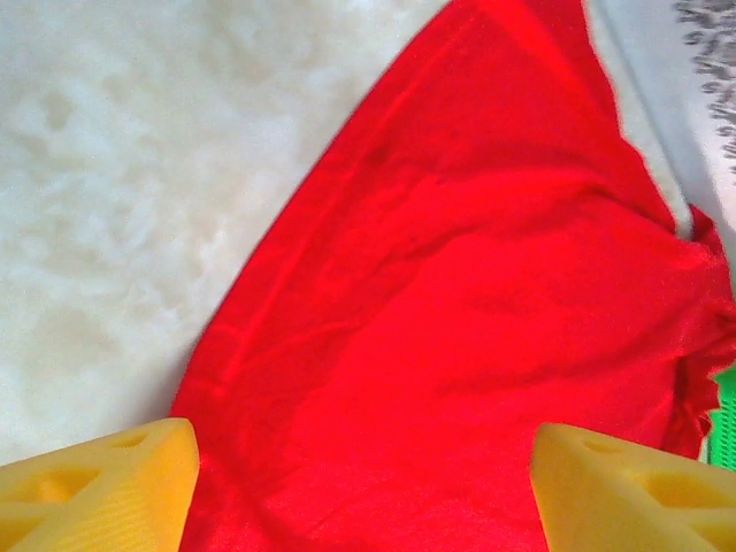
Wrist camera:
How far must the arm move sideways so the gripper is aligned with the red cloth at x=474, y=276? [millimetres] Tell me briefly.
Should be 74 mm right.

How far forward along the tool axis does the red cloth at x=474, y=276 sit relative to the gripper's fingertips? [millimetres] Tell me briefly.
Approximately 205 mm.

